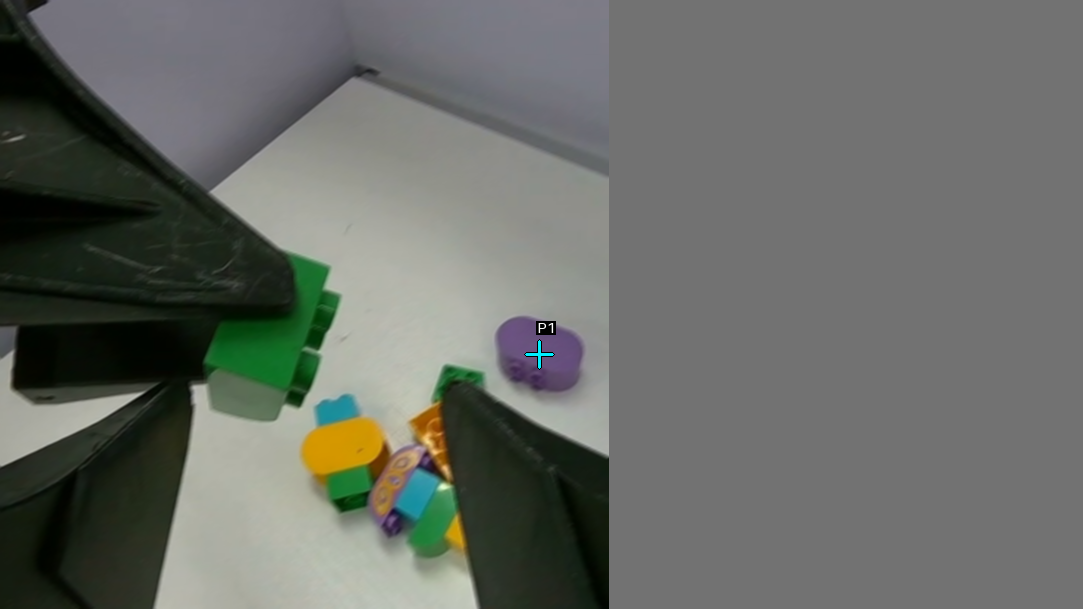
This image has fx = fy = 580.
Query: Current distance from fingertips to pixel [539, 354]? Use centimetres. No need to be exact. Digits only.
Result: 32
